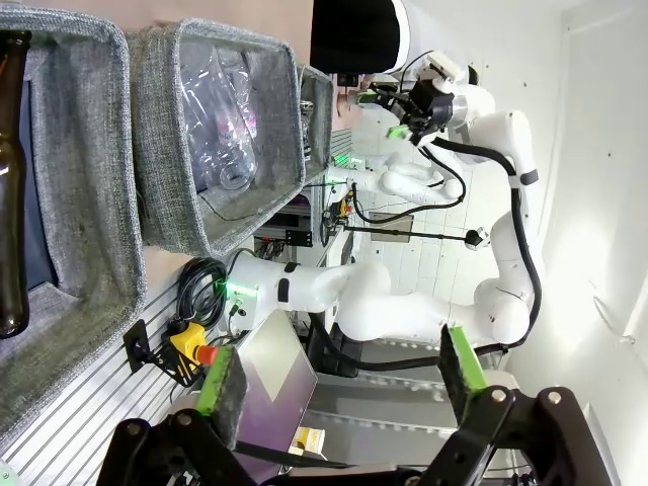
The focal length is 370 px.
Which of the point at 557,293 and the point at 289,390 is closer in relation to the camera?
the point at 289,390

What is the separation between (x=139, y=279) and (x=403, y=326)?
587 millimetres

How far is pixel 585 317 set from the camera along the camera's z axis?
229.3 cm

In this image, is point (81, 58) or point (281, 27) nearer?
point (81, 58)

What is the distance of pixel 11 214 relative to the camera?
16.3cm

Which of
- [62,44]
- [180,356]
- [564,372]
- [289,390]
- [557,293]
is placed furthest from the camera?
[557,293]

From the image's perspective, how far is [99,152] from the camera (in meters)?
0.224

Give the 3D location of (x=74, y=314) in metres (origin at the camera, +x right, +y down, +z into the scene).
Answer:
(-0.209, 0.055, 0.255)

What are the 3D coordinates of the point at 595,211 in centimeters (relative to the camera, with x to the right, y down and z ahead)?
(206.9, -28.6, 225.1)

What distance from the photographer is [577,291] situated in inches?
96.53

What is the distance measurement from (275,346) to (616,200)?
8.053ft

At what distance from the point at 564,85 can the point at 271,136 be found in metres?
3.347

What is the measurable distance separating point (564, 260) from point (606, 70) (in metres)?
1.638

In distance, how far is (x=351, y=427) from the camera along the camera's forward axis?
3.077 m

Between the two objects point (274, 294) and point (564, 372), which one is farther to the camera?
point (564, 372)

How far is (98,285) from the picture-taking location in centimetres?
26.8

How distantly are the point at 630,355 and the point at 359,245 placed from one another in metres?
2.204

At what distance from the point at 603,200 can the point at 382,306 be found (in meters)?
2.434

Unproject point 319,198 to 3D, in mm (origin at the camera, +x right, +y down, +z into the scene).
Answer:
(-23, -251, 1842)

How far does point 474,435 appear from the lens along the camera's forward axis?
79 mm

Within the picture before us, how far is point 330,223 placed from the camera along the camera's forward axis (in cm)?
199.4

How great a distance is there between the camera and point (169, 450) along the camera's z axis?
0.283 feet

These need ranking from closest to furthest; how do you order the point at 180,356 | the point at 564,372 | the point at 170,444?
the point at 170,444 → the point at 180,356 → the point at 564,372
